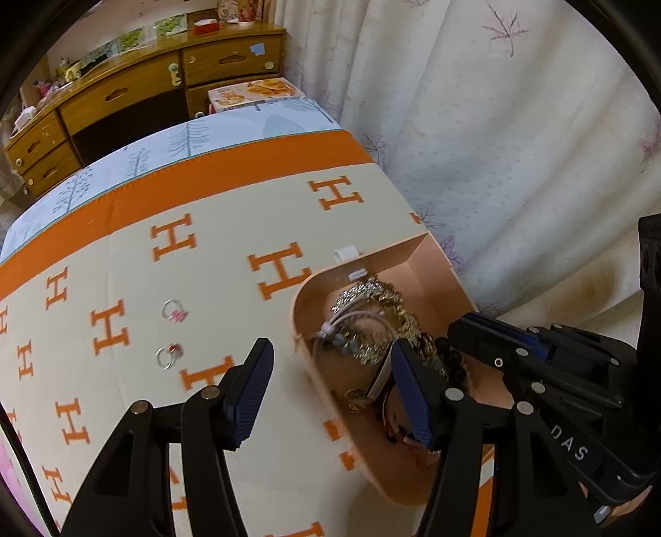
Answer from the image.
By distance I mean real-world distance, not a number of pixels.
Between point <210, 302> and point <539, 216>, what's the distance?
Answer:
Estimated: 31.7 cm.
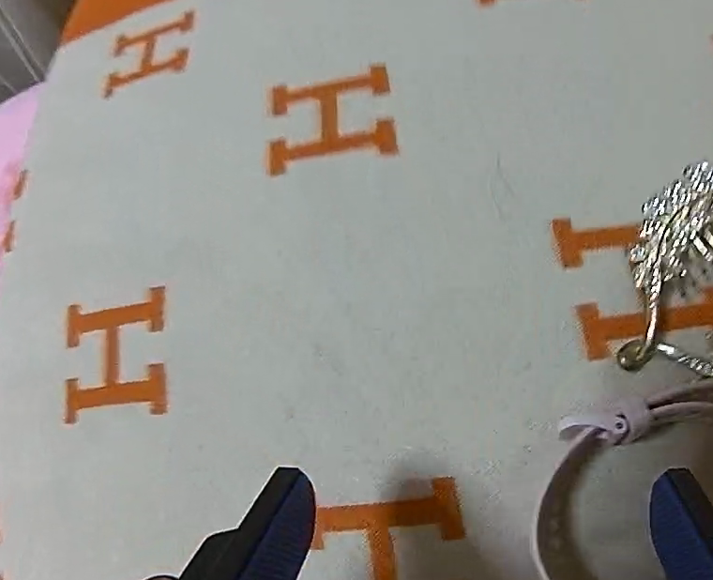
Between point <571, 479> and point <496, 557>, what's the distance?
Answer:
Estimated: 2.9 cm.
